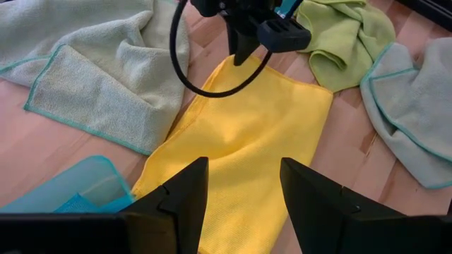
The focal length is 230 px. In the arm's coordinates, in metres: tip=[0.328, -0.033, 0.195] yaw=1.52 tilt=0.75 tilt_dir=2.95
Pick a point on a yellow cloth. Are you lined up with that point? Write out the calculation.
Yellow cloth: at (258, 126)
Going straight down, the gripper lands at: (216, 203)
Error right in the picture ≈ 0.060 m
Error up in the picture ≈ 0.110 m
Picture right, in the arm's axes = (cos(yaw), sin(yaw)) = (cos(1.52), sin(1.52)) = (0.051, 0.999)
Picture up, in the arm's axes = (-sin(yaw), cos(yaw)) = (-0.999, 0.051)
Move = error right · picture right + error up · picture up = 0.060 · (0.051, 0.999) + 0.110 · (-0.999, 0.051) = (-0.107, 0.066) m
Target = tip + move = (0.328, -0.033) + (-0.107, 0.066) = (0.221, 0.033) m
Length of the move = √((-0.107)² + 0.066²) = 0.126 m
Lined up (within 0.02 m)? 0.126 ≥ 0.02, so no
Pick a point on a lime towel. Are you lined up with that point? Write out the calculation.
Lime towel: at (350, 27)
Going straight down, the gripper lands at: (216, 203)
Error right in the picture ≈ 0.236 m
Error up in the picture ≈ 0.303 m
Picture right, in the arm's axes = (cos(yaw), sin(yaw)) = (cos(1.52), sin(1.52)) = (0.051, 0.999)
Picture up, in the arm's axes = (-sin(yaw), cos(yaw)) = (-0.999, 0.051)
Move = error right · picture right + error up · picture up = 0.236 · (0.051, 0.999) + 0.303 · (-0.999, 0.051) = (-0.291, 0.251) m
Target = tip + move = (0.328, -0.033) + (-0.291, 0.251) = (0.037, 0.218) m
Length of the move = √((-0.291)² + 0.251²) = 0.384 m
Lined up (within 0.02 m)? 0.384 ≥ 0.02, so no
